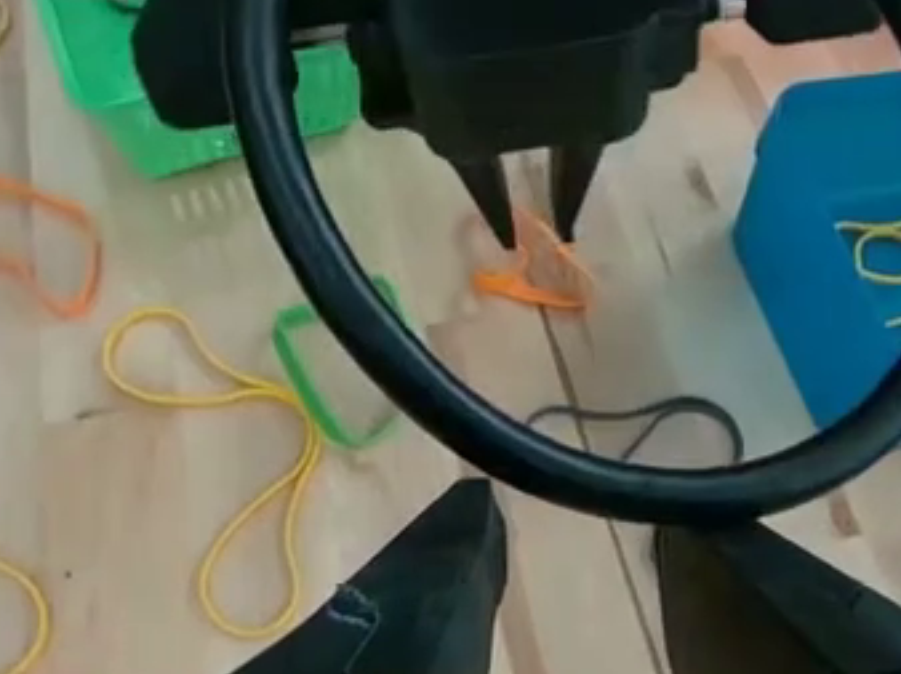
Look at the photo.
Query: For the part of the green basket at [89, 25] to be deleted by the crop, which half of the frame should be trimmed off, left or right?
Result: left
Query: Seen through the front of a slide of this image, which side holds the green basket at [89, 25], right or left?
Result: left
